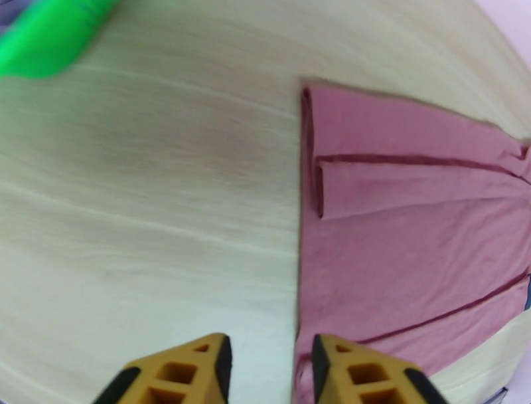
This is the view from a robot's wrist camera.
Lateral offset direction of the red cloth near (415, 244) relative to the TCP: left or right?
Right

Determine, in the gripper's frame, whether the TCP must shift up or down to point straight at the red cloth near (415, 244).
Down

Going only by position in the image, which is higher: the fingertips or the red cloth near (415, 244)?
The red cloth near (415, 244)

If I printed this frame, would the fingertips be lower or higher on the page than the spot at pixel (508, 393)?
Higher

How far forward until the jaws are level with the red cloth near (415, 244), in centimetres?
11.6 cm

